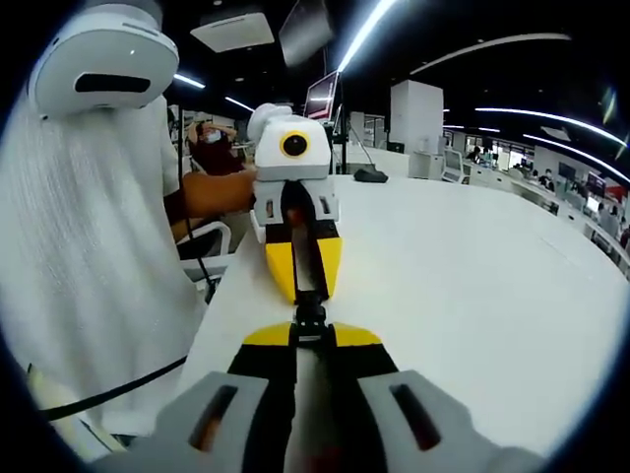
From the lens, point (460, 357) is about 98mm away.
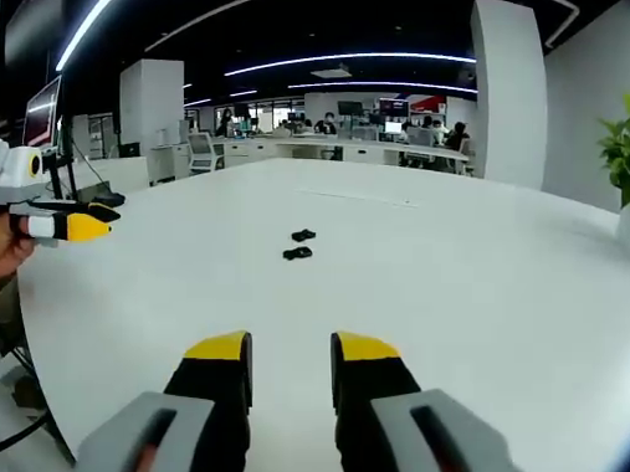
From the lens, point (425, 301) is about 230mm away.
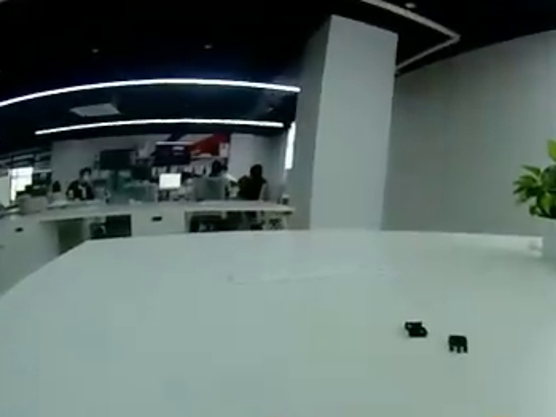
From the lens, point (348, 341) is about 302mm away.
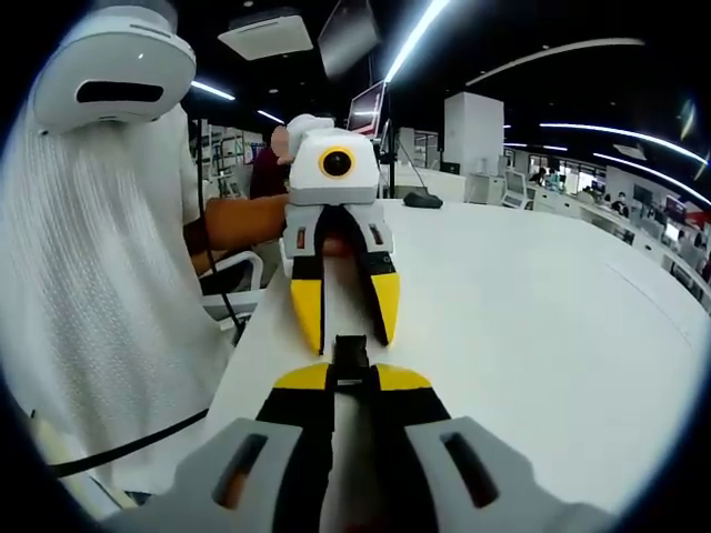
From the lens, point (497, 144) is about 3838mm away.
